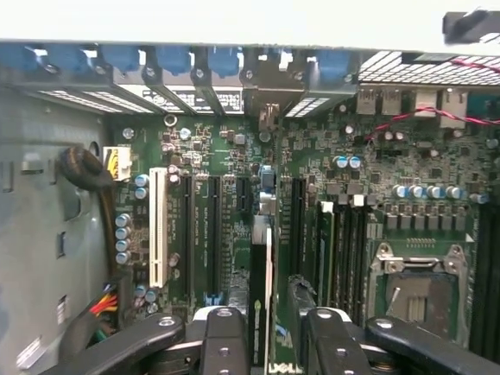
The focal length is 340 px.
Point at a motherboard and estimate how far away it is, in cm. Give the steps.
Location: (356, 200)
Opposite edges: (117, 256), (479, 215)
Apparent span = √((479 − 117)² + (256 − 215)²) = 364 px
Physical span ≈ 27.4 cm
Distance from the camera = focal length × physical span / apparent span = 340 × 27.4 / 364 = 25.6 cm
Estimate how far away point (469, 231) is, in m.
0.258
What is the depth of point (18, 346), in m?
0.160
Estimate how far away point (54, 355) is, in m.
0.189
